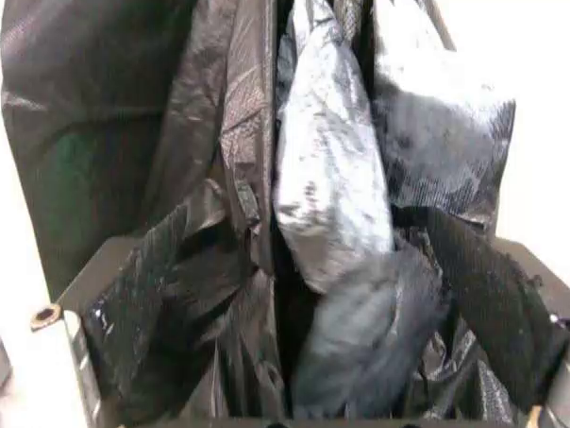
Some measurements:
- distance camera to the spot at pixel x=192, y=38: 15.4 centimeters
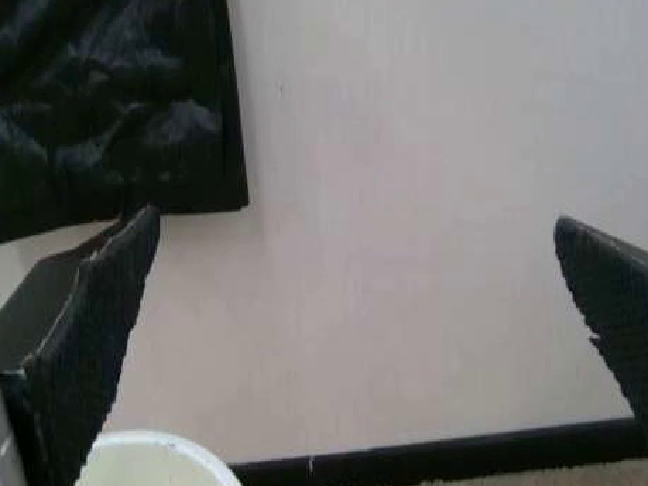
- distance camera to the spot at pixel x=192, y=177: 48.9 centimeters
